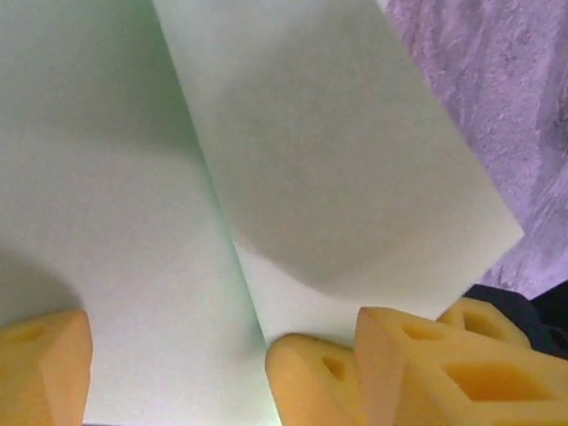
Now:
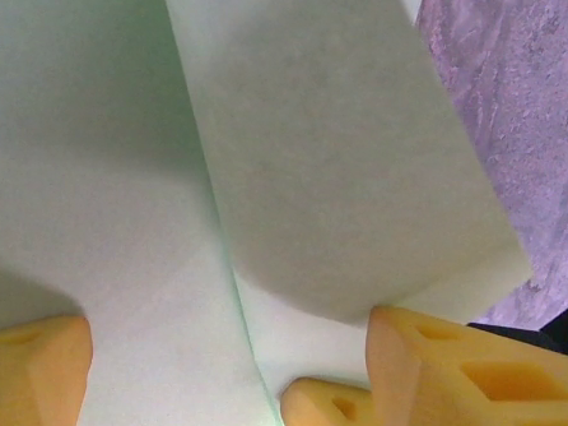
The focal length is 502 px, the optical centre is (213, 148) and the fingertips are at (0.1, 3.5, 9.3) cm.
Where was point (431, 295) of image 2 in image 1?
[421, 267]
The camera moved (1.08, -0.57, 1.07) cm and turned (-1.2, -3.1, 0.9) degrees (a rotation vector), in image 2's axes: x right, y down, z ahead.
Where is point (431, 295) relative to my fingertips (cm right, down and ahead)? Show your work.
In image 1: (421, 267)
Lens distortion: small
Without the rotation = (421, 267) rotated by (1.2, 3.1, -0.9) degrees = (454, 255)
Parallax in y = 255 - 295 = -40 px
Pixels from centre = 255 - 148 = 107 px
Depth = (focal length × move down - pixels from centre × move ahead) / parallax = (502 × (-0.57) - 107 × 1.07) / (-40) = (-286.14 - 114.49) / (-40) = -400.63 / (-40) = 10.0 cm
Right of the camera = (x - centre x) × depth / focal length = (431 - 213) × 10.0 / 502 = 4.3 cm
Down from the camera = (y - centre y) × depth / focal length = (295 - 148) × 10.0 / 502 = 2.9 cm
Offset = (right, down, depth) - fingertips = (4.3, 2.9, 10.0) - (0.1, 3.5, 9.3) = (4.2, -0.6, 0.7) cm
Between the fingers? maybe
